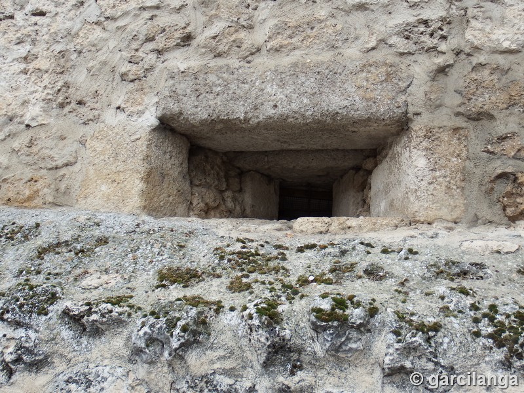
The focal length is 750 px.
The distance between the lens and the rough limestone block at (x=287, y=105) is 2.73 metres.
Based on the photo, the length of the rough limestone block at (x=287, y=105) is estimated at 0.92 metres.
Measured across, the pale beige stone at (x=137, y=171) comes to 0.39 metres.
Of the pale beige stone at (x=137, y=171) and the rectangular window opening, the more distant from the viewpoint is the rectangular window opening.
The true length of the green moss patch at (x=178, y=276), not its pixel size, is 0.14 metres.
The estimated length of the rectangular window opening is 0.27 metres.
